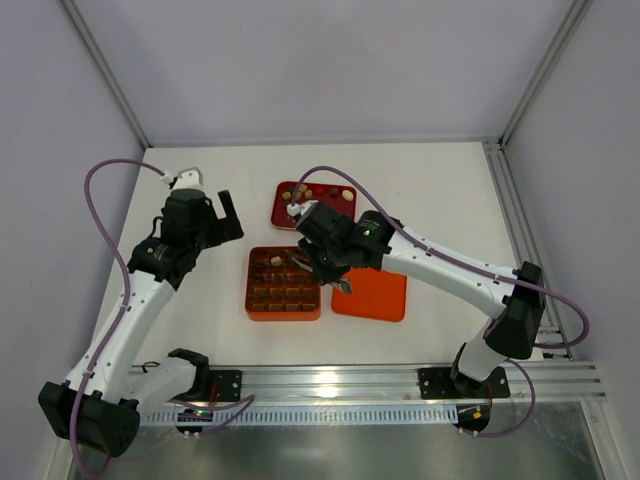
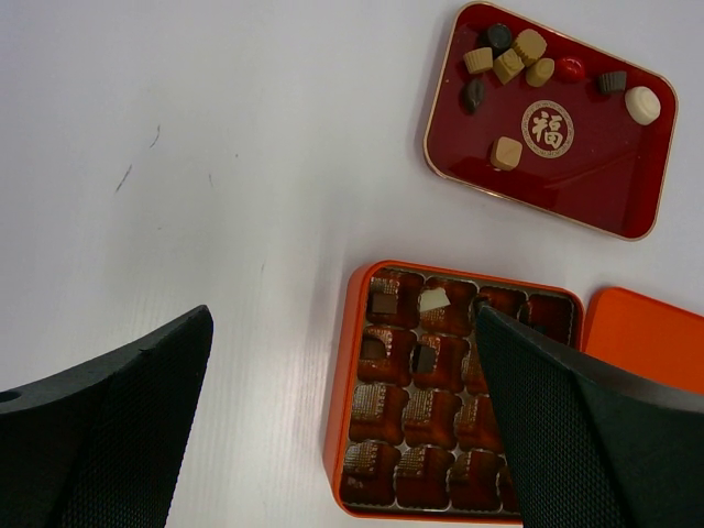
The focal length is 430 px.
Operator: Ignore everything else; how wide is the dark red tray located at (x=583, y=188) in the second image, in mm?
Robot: 162
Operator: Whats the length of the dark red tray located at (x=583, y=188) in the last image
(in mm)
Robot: 234
